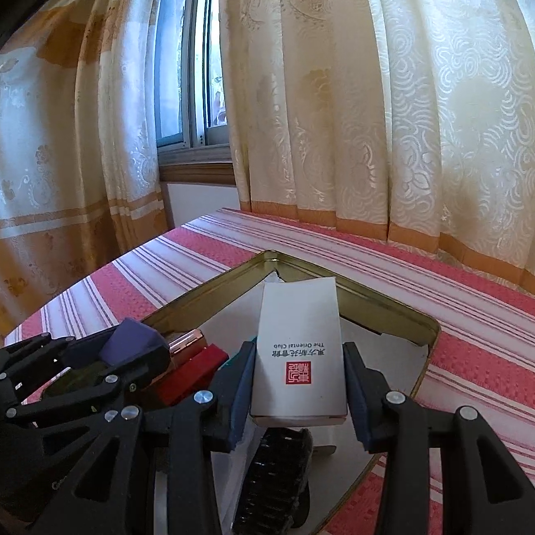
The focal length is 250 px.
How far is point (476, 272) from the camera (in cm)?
33.2
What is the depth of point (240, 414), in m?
0.081
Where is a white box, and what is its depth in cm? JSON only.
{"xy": [299, 364], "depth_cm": 10.7}
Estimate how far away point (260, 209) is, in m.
0.533
